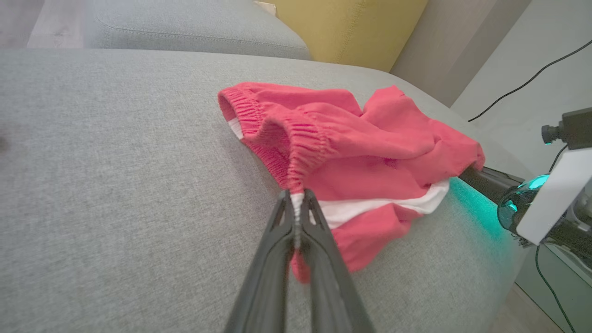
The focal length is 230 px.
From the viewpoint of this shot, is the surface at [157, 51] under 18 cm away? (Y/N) N.
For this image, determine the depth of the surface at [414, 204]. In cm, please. 17.9 cm.
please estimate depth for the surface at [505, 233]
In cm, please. 26.5 cm.
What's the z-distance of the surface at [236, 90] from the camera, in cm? 17.5 cm.
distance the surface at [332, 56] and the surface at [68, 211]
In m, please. 0.747 m.
